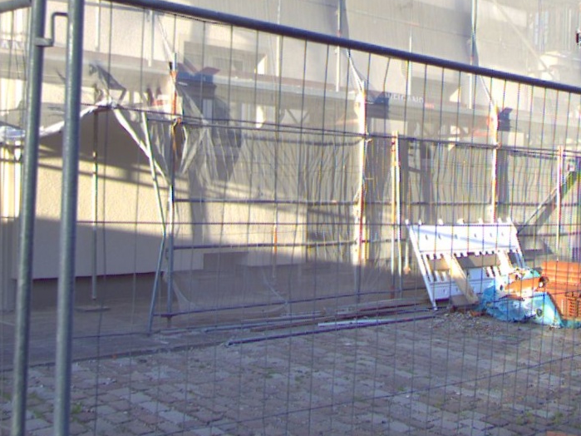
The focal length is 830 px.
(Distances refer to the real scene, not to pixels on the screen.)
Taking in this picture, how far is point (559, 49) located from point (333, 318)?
26.3 feet

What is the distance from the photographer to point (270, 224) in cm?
1087

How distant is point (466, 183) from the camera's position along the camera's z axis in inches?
535

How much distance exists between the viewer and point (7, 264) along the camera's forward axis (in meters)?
8.71

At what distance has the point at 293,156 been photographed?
1112 centimetres

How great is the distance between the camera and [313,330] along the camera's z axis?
8.09 m

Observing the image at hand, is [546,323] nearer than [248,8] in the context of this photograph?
No

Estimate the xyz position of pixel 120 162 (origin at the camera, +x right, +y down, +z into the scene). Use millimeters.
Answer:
(-1942, -602, 9342)

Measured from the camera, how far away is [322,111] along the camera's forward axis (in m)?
9.65

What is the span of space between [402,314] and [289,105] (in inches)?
117

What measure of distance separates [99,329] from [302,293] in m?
3.26

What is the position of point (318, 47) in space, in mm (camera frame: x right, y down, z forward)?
(380, -2249, 11298)

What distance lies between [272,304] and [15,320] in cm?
268

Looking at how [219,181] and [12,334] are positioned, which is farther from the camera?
[219,181]

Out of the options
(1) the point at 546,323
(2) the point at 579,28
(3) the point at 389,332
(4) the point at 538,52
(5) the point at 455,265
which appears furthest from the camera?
(4) the point at 538,52

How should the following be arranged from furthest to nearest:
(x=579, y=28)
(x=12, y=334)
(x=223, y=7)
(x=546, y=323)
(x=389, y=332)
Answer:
(x=579, y=28) → (x=546, y=323) → (x=389, y=332) → (x=12, y=334) → (x=223, y=7)

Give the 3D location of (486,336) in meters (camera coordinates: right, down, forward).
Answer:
(1.95, 1.14, 8.33)

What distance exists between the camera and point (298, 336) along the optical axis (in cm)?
779

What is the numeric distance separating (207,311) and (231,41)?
12.3 ft

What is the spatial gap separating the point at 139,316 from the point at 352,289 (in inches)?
96.7

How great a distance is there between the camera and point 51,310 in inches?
339

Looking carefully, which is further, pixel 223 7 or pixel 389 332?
pixel 389 332

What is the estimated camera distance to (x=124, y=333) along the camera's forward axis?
7439 millimetres
